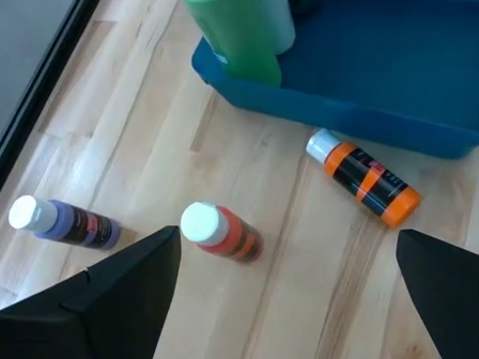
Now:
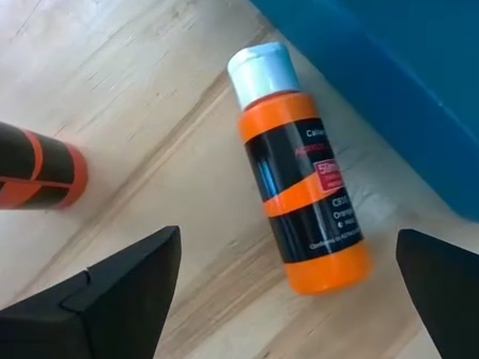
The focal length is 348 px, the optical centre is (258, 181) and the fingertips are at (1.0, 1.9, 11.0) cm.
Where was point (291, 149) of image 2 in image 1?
[353, 165]
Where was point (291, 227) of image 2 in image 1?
[373, 195]
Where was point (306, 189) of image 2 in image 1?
[371, 176]
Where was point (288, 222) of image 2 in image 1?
[370, 194]
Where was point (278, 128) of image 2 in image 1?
[343, 160]
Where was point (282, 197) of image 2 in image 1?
[362, 186]
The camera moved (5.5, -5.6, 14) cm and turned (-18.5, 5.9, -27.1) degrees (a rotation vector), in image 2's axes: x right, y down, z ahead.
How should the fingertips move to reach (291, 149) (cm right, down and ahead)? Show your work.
In image 1: (353, 165)
Lens distortion: small
With the camera's turn undone = (353, 165) rotated by (18.5, -5.9, 27.1) degrees = (343, 92)
Parallax in y = 92 - 149 = -57 px
Pixels from centre = 92 - 181 = -89 px
Depth = (focal length * move down - pixels from centre * move ahead) / parallax = (348 * (-5.6) - (-89) * 14) / (-57) = (-1948.8 - (-1246)) / (-57) = -702.8 / (-57) = 12.3 cm
Right of the camera = (x - centre x) * depth / focal length = (291 - 258) * 12.3 / 348 = 1.2 cm
Down from the camera = (y - centre y) * depth / focal length = (149 - 181) * 12.3 / 348 = -1.1 cm
Offset = (right, down, depth) - fingertips = (1.2, -1.1, 12.3) - (1.0, 1.9, 11.0) = (0.2, -3.0, 1.3) cm
Is that point where the fingertips would close? no
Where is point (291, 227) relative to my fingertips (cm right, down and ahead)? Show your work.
In image 1: (373, 195)
Lens distortion: small
With the camera's turn undone = (373, 195) rotated by (18.5, -5.9, 27.1) degrees = (344, 129)
Parallax in y = 129 - 227 = -98 px
Pixels from centre = 129 - 181 = -52 px
Depth = (focal length * move down - pixels from centre * move ahead) / parallax = (348 * (-5.6) - (-52) * 14) / (-98) = (-1948.8 - (-728)) / (-98) = -1220.8 / (-98) = 12.5 cm
Right of the camera = (x - centre x) * depth / focal length = (291 - 258) * 12.5 / 348 = 1.2 cm
Down from the camera = (y - centre y) * depth / focal length = (227 - 181) * 12.5 / 348 = 1.7 cm
Offset = (right, down, depth) - fingertips = (1.2, 1.7, 12.5) - (1.0, 1.9, 11.0) = (0.2, -0.2, 1.5) cm
Is that point where the fingertips would close? maybe
